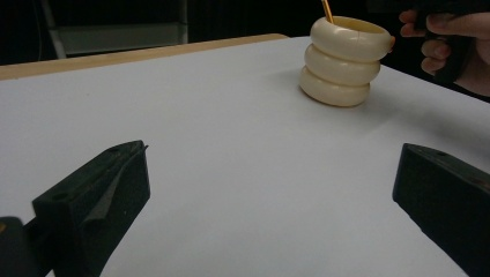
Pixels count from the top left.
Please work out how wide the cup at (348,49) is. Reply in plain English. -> The cup at (348,49): about 0.097 m.
